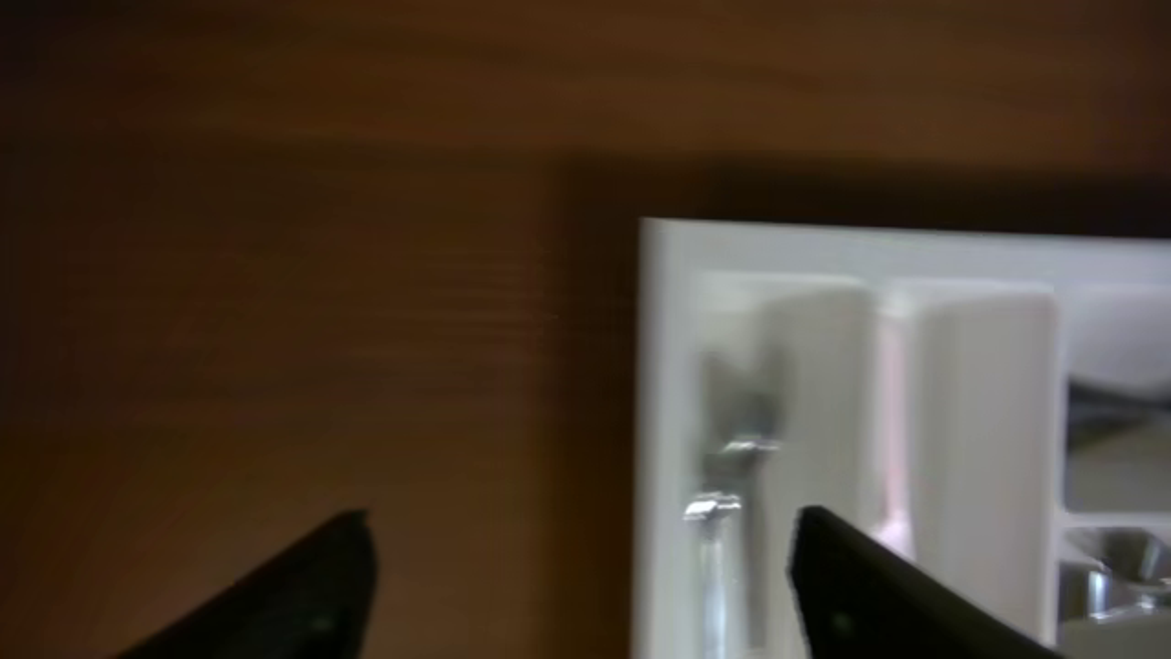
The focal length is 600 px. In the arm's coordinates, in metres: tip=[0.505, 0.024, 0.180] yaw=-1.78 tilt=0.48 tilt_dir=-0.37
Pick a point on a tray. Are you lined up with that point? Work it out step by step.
Tray: at (668, 367)
Where the gripper would land: (552, 410)
Offset right in the picture ≈ 0.044 m
Offset up in the picture ≈ 0.023 m
Picture right, in the arm's axes = (cos(yaw), sin(yaw)) = (cos(-1.78), sin(-1.78)) = (-0.208, -0.978)
Picture up, in the arm's axes = (-sin(yaw), cos(yaw)) = (0.978, -0.208)
Move = offset right × picture right + offset up × picture up = 0.044 × (-0.208, -0.978) + 0.023 × (0.978, -0.208) = (0.013, -0.048) m
Target = tip + move = (0.505, 0.024) + (0.013, -0.048) = (0.518, -0.024) m
Length of the move = √(0.013² + (-0.048)²) = 0.050 m
Lined up (within 0.02 m)? 0.050 ≥ 0.02, so no
